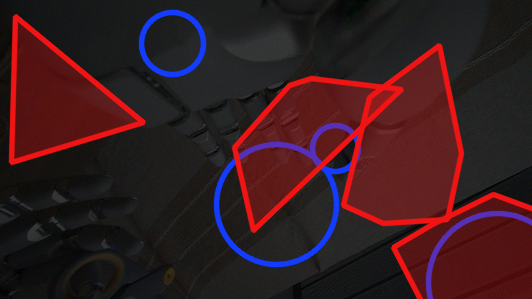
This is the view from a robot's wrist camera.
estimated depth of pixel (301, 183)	571 millimetres
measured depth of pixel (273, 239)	670 millimetres
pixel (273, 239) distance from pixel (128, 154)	550 millimetres
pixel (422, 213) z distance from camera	586 millimetres
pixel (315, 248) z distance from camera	651 millimetres
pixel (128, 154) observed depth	587 millimetres
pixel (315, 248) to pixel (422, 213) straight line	355 millimetres
